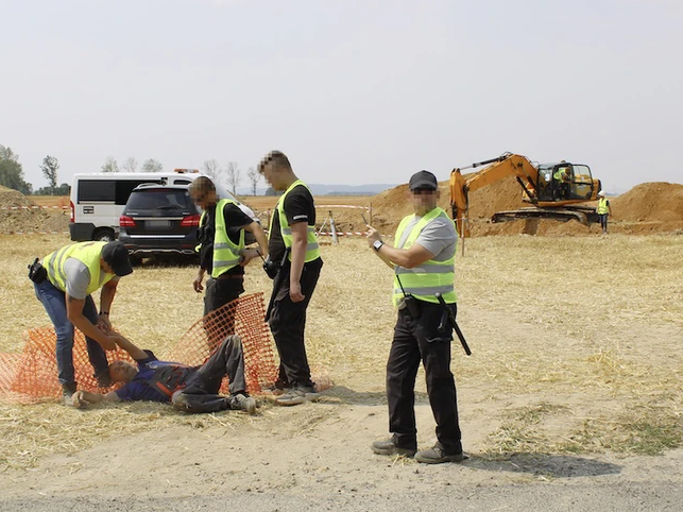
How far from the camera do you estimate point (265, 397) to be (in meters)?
6.12

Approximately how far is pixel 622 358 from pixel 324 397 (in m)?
3.19

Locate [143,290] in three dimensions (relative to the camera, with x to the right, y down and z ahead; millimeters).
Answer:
(-3208, 558, 12620)

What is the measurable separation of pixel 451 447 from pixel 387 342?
403 centimetres

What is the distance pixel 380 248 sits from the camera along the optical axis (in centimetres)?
440

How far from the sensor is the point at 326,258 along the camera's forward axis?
18.6 meters

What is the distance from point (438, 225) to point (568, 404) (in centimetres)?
210

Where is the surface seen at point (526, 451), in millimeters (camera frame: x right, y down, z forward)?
(1142, 1209, 4816)

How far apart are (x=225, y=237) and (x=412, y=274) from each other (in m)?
2.14

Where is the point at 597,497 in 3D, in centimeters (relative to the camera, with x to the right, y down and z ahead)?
(135, 128, 412)

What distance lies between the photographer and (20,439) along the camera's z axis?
5170 millimetres

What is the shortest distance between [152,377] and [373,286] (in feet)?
25.3

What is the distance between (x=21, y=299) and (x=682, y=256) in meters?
13.6

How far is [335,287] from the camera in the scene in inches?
522

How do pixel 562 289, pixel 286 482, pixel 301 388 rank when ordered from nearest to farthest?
pixel 286 482, pixel 301 388, pixel 562 289

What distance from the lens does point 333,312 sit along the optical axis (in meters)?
10.7

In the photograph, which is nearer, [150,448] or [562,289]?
[150,448]

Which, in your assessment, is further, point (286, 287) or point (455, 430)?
point (286, 287)

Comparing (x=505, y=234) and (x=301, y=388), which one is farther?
(x=505, y=234)

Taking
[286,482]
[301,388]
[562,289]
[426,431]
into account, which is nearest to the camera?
[286,482]

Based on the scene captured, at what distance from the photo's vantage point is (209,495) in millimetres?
4227

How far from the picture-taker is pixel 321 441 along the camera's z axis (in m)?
5.14

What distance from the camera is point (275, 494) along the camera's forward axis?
4.25 meters
